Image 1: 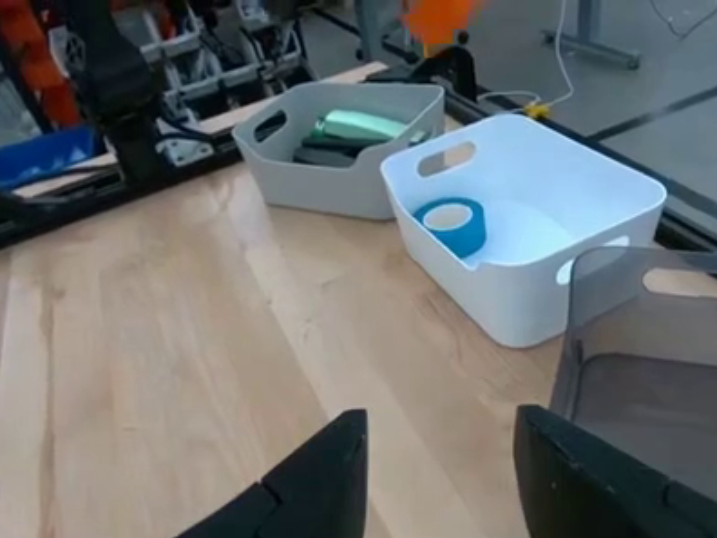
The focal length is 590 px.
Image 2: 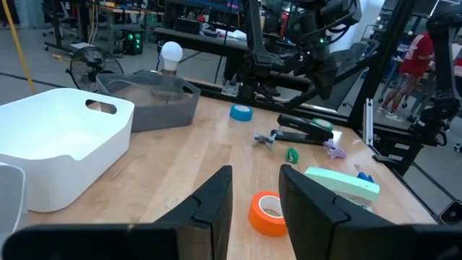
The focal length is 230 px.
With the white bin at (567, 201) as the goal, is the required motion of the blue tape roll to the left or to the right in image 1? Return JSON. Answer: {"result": "right"}
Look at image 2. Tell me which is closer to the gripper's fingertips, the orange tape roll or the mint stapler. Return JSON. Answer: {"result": "orange tape roll"}
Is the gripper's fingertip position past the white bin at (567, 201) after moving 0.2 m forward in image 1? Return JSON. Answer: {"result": false}
